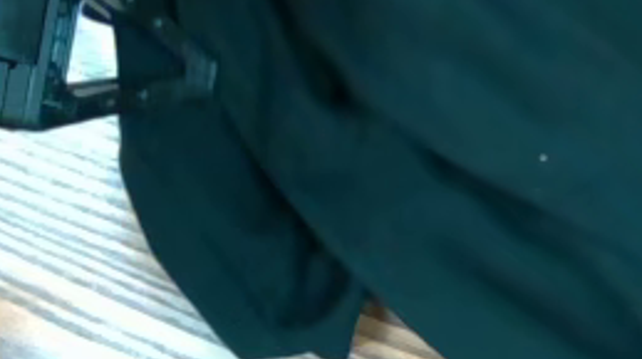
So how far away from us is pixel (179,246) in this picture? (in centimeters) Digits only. 35
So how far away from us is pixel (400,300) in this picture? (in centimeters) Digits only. 33
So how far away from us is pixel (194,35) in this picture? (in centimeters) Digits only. 34
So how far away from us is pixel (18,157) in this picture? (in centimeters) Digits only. 41
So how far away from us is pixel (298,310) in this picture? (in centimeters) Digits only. 35
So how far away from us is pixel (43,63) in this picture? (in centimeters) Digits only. 26
